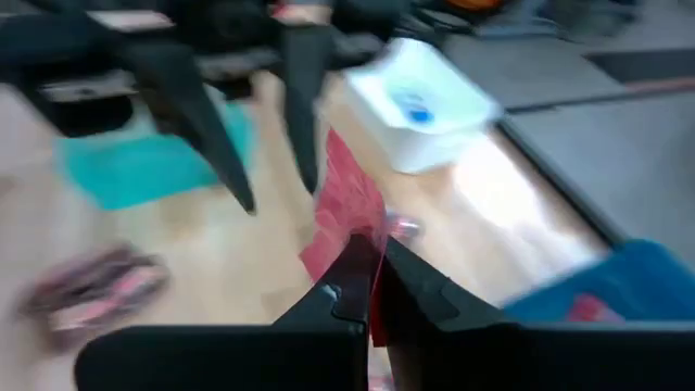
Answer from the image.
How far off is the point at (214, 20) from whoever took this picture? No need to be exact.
Approx. 0.17 meters.
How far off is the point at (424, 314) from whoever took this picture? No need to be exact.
Approx. 0.06 meters.
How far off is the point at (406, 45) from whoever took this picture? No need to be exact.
Approx. 0.54 meters.
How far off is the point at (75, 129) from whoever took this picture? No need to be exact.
Approx. 0.18 meters.
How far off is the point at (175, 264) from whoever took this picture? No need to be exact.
Approx. 0.35 meters.
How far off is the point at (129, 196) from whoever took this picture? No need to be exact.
Approx. 0.37 meters.
